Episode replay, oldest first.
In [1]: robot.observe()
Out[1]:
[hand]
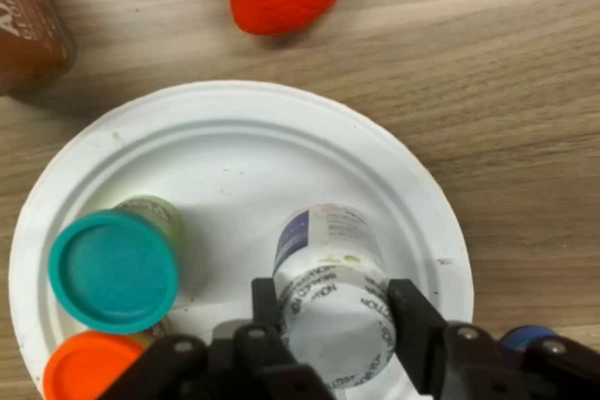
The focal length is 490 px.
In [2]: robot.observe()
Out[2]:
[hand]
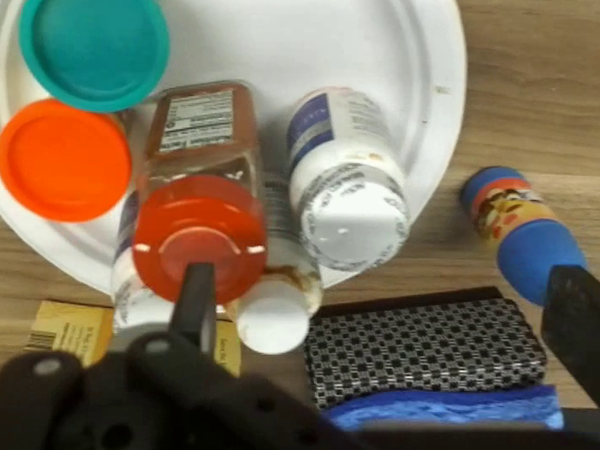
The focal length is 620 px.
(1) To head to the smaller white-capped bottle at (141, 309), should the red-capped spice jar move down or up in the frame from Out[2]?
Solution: Down.
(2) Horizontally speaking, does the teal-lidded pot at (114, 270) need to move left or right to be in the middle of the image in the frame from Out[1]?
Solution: Right.
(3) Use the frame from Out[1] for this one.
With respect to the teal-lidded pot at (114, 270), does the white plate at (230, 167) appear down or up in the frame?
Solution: Up.
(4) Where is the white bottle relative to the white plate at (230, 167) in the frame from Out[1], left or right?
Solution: Right.
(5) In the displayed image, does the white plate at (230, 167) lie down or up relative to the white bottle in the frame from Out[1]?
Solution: Up.
